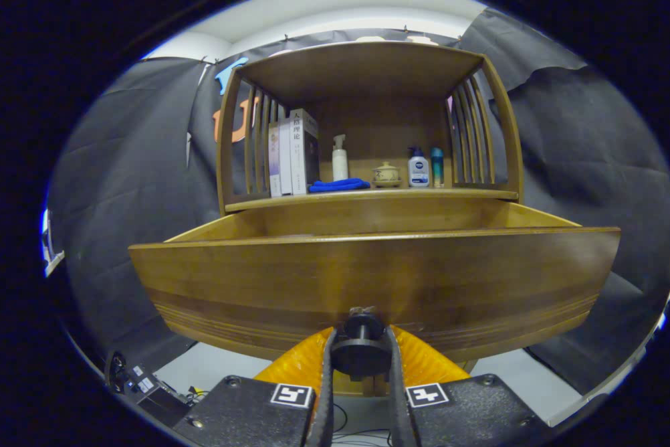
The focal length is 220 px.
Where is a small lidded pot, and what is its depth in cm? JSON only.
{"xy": [386, 174], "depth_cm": 56.9}
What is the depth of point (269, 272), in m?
0.142
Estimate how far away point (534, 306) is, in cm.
14.5
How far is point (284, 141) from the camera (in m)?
0.470
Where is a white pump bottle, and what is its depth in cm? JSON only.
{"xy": [340, 159], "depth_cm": 58.8}
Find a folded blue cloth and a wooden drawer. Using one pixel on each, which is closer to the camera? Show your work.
Folded blue cloth: pixel (338, 185), depth ≈ 52.2 cm
Wooden drawer: pixel (372, 274), depth ≈ 14.0 cm
Compare the depths: 14.0 < 52.2
Closer to the camera: wooden drawer
